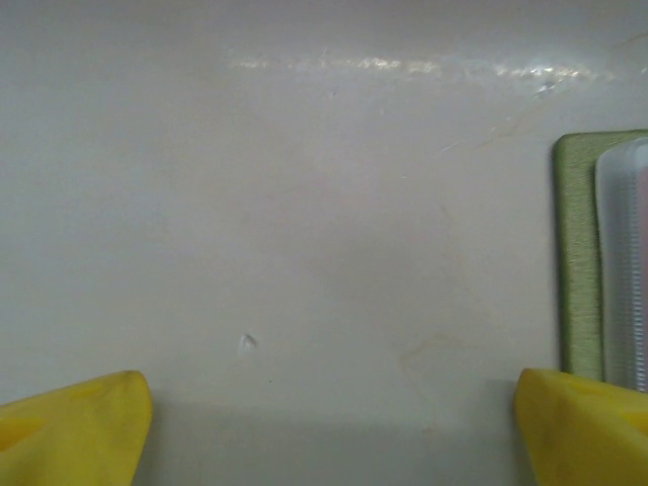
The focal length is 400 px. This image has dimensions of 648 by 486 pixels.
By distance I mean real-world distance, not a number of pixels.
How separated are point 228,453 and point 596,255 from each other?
0.345ft

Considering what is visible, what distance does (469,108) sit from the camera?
103 mm

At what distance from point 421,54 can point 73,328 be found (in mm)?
119

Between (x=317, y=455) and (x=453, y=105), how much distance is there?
3.79 inches

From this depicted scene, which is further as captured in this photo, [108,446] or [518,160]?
[518,160]

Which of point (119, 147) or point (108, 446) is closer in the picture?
point (108, 446)

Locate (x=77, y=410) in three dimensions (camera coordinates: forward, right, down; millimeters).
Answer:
(72, -45, 31)

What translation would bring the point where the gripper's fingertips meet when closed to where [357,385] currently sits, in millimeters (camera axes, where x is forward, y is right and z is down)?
(7, 7, 1)

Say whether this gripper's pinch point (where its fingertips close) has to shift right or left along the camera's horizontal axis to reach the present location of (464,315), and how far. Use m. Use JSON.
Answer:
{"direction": "right", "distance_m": 0.034}

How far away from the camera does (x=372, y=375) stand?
0.100 metres

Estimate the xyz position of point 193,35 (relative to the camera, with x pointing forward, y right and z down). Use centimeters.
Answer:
(11.0, -3.6, -5.7)

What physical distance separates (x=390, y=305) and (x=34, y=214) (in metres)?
0.100

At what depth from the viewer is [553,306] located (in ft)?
0.323

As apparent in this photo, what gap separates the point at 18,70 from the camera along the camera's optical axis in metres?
0.112

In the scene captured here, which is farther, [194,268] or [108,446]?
[194,268]

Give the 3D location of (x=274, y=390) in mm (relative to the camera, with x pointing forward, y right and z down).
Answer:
(102, -13, 38)

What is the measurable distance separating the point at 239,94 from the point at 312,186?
32 mm

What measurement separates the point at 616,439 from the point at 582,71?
0.289 ft

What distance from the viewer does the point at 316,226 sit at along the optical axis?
104 millimetres

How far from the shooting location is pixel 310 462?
0.327 ft

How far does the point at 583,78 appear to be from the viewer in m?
0.102

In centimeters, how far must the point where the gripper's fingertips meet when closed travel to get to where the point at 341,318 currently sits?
1.8

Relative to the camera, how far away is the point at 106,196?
0.354 ft

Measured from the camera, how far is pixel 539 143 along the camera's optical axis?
0.102 m

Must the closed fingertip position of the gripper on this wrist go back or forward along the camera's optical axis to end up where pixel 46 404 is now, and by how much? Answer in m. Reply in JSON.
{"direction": "back", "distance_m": 0.019}
